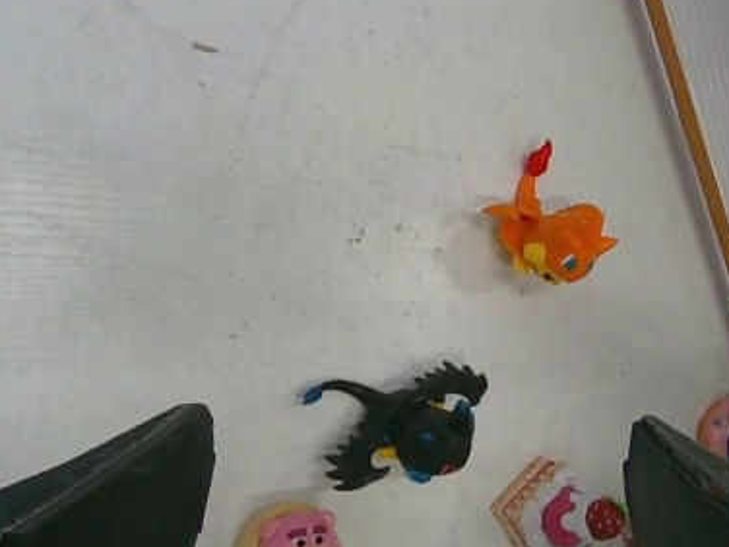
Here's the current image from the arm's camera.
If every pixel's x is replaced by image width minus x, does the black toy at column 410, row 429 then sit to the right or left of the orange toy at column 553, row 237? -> right
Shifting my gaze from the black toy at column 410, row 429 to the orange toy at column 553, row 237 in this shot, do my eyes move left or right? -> right
